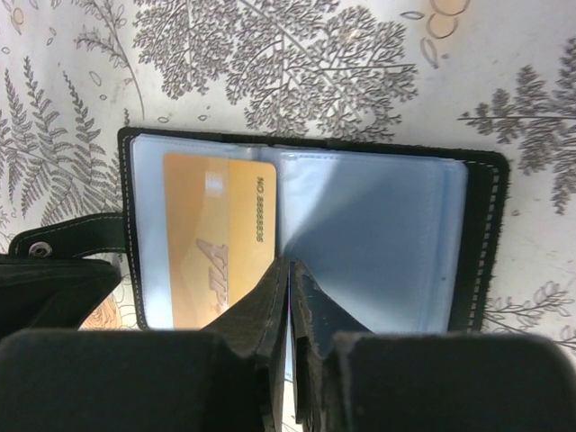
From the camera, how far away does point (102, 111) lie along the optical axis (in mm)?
184

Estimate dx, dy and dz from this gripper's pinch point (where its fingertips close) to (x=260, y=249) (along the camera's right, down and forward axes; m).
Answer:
(-0.011, -0.007, 0.004)

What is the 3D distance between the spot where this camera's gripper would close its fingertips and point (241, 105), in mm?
65

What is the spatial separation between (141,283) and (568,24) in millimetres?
189

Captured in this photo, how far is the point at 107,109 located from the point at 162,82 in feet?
0.120

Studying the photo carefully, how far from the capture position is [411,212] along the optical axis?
0.125 meters

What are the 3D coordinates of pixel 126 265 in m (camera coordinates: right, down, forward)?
(-0.084, 0.026, 0.203)

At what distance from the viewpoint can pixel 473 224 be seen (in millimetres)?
120

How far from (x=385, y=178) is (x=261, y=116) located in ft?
0.177

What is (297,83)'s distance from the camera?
13.9cm

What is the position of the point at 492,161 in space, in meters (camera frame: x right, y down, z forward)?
(0.061, -0.016, 0.115)

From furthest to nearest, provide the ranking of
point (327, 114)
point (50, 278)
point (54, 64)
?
point (54, 64), point (50, 278), point (327, 114)

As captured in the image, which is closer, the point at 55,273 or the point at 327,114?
the point at 327,114

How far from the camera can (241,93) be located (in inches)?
5.91

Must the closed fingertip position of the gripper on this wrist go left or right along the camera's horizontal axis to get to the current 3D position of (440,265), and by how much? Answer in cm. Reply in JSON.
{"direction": "right", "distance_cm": 4.9}

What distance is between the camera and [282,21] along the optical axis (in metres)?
0.137

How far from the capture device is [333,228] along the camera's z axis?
13.9 centimetres

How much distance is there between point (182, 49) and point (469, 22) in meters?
0.106

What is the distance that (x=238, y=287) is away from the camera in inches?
6.38

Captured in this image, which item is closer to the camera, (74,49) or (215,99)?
(215,99)

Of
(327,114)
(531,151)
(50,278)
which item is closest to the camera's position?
(531,151)

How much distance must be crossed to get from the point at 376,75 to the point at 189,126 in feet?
0.263

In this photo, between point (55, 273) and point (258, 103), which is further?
point (55, 273)

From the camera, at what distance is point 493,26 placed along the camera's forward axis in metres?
0.110

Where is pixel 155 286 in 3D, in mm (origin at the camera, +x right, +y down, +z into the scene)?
(-63, 34, 185)

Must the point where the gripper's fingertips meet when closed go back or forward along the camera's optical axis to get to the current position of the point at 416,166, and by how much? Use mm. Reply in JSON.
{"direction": "back", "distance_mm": 28}

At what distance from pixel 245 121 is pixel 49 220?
146mm
